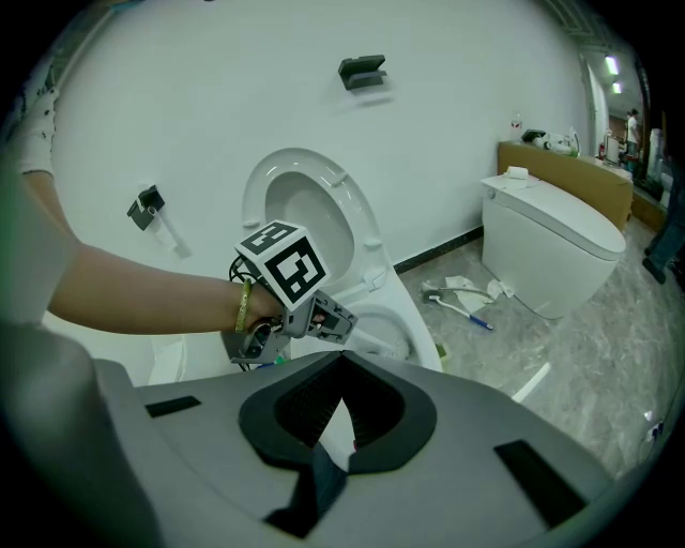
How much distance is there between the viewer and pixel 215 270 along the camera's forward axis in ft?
2.558

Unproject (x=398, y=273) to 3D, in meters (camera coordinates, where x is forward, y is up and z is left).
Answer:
(1.021, 0.002, -0.382)

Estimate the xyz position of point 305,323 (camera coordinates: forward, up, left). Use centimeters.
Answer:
(18.6, -6.0, 4.1)

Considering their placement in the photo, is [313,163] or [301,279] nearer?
[301,279]

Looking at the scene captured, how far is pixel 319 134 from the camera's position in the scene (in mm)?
533

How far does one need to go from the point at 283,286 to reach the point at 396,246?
0.874 m

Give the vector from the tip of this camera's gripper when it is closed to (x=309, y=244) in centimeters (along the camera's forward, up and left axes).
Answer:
(5.9, 8.4, 2.5)

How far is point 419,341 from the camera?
1.080 feet

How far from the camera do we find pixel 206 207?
593 mm

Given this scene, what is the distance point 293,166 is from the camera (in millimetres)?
346

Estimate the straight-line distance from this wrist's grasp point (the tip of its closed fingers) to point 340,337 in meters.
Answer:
0.161

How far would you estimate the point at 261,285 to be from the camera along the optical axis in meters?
0.174

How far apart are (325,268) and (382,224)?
725 millimetres

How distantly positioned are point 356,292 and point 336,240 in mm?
167

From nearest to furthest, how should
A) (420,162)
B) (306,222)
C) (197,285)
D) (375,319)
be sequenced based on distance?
(197,285), (306,222), (375,319), (420,162)

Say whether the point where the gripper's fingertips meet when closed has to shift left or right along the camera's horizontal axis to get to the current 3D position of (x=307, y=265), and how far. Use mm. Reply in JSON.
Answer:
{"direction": "left", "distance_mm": 27}

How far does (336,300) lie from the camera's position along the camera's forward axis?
475mm

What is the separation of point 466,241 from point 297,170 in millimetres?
1182

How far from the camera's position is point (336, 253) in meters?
0.488

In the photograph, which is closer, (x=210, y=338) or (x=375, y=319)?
(x=375, y=319)

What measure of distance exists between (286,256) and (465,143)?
1.103 metres

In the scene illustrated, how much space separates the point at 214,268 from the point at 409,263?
1168 millimetres

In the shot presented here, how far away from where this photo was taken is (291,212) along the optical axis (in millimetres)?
428

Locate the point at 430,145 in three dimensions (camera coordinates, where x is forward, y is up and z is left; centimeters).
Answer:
(60.7, 63.2, -44.4)

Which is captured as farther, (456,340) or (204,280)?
(456,340)

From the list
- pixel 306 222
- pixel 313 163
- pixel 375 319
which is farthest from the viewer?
pixel 375 319

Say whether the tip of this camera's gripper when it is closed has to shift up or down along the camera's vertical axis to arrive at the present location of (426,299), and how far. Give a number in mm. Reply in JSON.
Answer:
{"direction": "down", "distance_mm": 84}
